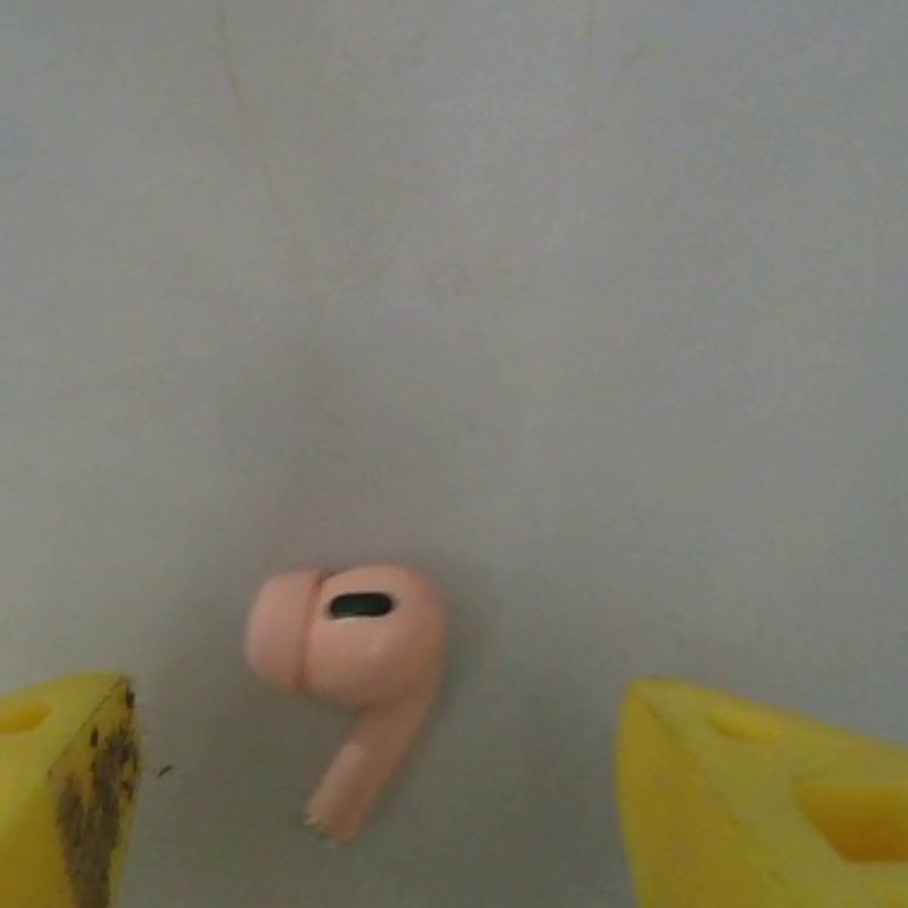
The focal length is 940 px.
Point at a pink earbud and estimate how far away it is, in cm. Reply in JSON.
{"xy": [356, 635], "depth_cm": 10.2}
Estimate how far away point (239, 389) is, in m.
0.11
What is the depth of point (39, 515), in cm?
10.9
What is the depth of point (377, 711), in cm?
10.7
